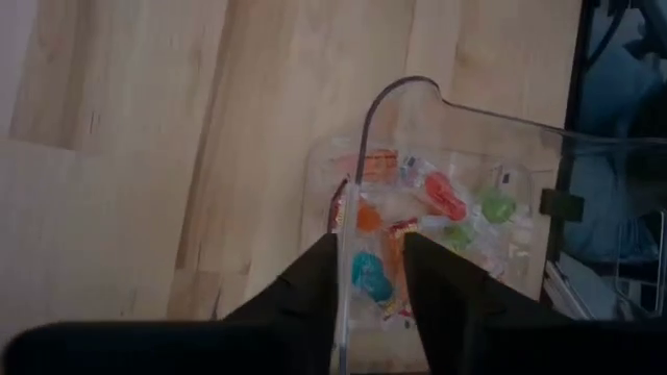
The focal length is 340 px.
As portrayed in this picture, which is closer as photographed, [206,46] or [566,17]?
[206,46]

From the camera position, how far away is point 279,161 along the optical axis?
23.2 centimetres

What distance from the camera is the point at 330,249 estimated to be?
9.2 cm

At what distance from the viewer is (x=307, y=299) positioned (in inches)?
2.53

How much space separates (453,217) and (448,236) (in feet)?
0.06

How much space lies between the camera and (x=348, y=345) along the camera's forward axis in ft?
0.83

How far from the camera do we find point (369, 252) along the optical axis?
25.0cm

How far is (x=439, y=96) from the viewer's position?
0.924ft

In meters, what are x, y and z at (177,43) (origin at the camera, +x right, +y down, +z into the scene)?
(-0.097, -0.090, 0.205)

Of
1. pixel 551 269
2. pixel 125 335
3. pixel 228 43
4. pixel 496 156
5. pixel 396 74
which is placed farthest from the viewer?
pixel 551 269

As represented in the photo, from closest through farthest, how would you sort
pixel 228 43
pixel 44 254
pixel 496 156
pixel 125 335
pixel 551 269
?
1. pixel 125 335
2. pixel 44 254
3. pixel 228 43
4. pixel 496 156
5. pixel 551 269

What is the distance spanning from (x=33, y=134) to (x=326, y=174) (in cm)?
17.0

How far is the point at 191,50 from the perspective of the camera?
20.8 centimetres

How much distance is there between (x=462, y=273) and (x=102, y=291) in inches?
8.12

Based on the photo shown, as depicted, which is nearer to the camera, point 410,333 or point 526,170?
point 410,333

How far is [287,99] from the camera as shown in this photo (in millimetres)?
232

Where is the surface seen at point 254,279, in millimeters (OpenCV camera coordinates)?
(-55, 60, 228)

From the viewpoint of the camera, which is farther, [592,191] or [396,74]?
[592,191]

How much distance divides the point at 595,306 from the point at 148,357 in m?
0.40

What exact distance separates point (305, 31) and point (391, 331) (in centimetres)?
23.8

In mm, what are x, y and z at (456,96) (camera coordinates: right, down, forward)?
(104, -81, 289)

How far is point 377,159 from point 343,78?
0.216ft

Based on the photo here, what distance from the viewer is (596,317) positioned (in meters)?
0.31
